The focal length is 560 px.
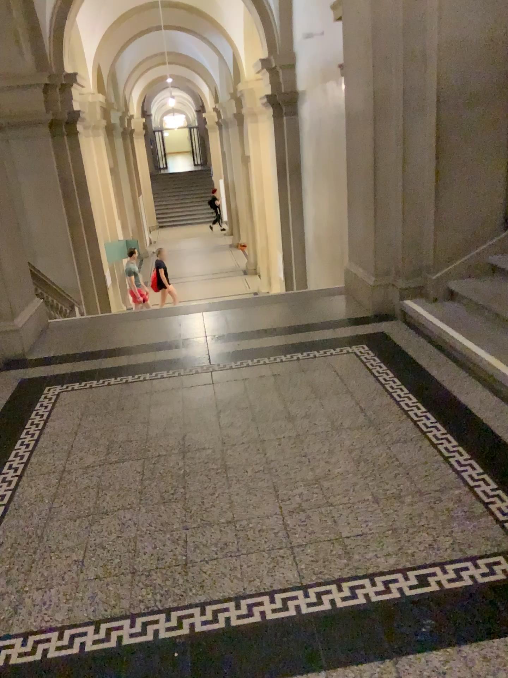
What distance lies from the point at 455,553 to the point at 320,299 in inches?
116

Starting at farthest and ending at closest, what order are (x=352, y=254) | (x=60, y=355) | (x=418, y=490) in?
(x=352, y=254), (x=60, y=355), (x=418, y=490)

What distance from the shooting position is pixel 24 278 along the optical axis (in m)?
4.74

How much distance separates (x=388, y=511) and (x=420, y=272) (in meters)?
2.59

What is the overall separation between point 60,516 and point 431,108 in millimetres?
3496

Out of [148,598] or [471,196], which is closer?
[148,598]

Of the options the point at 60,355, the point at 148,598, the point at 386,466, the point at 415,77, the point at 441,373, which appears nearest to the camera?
the point at 148,598

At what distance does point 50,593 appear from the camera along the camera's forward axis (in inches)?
80.0

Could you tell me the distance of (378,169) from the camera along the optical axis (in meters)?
4.40

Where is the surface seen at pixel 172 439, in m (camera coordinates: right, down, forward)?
(-0.43, 0.58, 3.02)

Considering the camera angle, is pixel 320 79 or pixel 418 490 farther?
pixel 320 79

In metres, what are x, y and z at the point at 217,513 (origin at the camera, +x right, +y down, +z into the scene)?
(-0.15, 0.77, 2.38)

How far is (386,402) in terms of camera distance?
10.4 ft

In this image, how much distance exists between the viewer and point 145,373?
155 inches

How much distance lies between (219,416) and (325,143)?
2.91 meters

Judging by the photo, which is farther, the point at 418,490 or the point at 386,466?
the point at 386,466

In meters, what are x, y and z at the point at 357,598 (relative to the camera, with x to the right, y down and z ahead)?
(0.35, 0.89, 1.88)

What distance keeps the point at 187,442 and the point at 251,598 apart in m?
1.15

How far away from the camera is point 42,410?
350 cm

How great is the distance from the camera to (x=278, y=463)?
2709 mm

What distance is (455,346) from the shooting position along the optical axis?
3.56m

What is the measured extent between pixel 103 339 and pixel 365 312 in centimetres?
217

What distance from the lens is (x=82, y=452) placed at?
2.95 m
